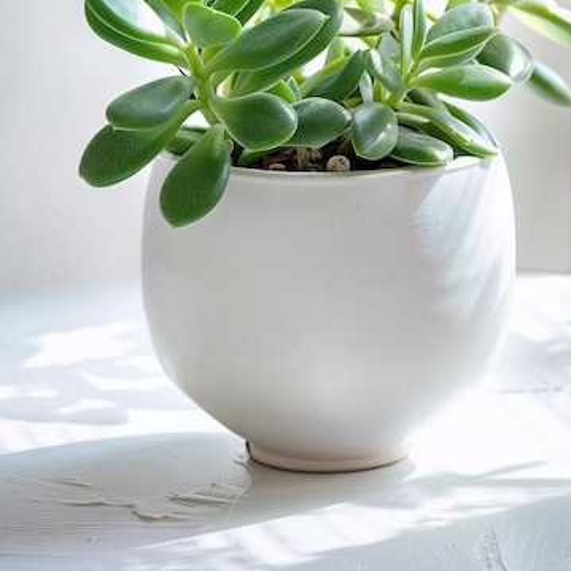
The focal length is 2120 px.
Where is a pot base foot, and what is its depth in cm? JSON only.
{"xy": [326, 462], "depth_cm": 73.2}
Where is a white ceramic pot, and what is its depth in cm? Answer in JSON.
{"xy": [331, 302], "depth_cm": 68.9}
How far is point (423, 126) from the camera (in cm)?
72.6
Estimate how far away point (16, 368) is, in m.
0.868
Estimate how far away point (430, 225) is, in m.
0.698
